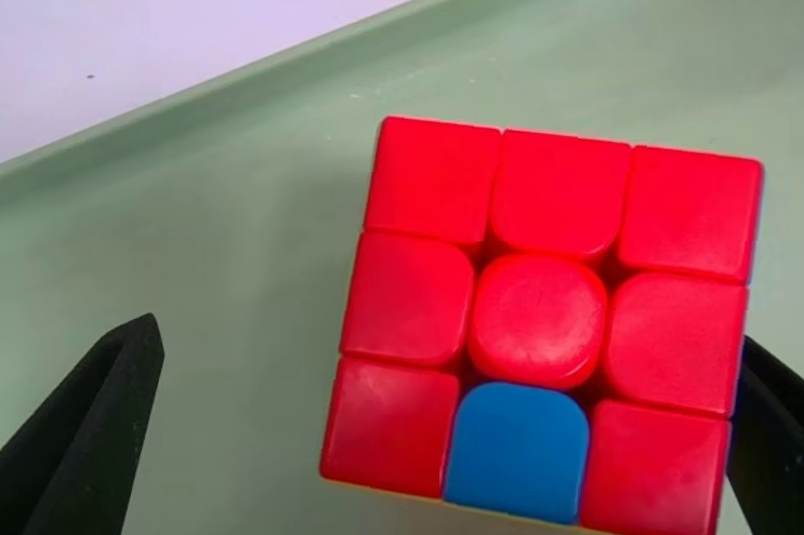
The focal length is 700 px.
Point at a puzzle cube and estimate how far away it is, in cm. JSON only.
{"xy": [545, 324], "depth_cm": 10.0}
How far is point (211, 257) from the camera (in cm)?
16.8
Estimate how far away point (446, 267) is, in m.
0.103
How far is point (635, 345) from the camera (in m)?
0.098
